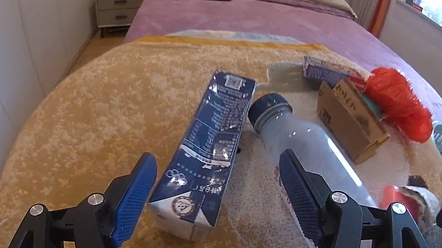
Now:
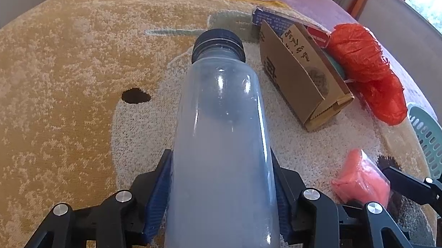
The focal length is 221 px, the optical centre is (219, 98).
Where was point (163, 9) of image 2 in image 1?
[228, 65]
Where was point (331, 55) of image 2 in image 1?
[369, 97]
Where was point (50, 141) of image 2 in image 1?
hidden
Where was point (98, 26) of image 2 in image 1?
[175, 83]
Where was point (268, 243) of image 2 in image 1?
moved
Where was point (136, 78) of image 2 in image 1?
hidden
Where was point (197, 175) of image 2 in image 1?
hidden
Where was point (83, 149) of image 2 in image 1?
hidden
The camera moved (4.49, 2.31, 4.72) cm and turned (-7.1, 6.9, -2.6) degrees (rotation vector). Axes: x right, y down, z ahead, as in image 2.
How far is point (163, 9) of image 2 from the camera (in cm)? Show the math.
Match in image 1: (228, 65)
Lens distortion: too large to triangulate
Depth ≈ 23.9 cm
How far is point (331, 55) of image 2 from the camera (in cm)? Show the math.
Match in image 1: (369, 97)
Lens distortion: too large to triangulate
Depth ≈ 21.7 cm
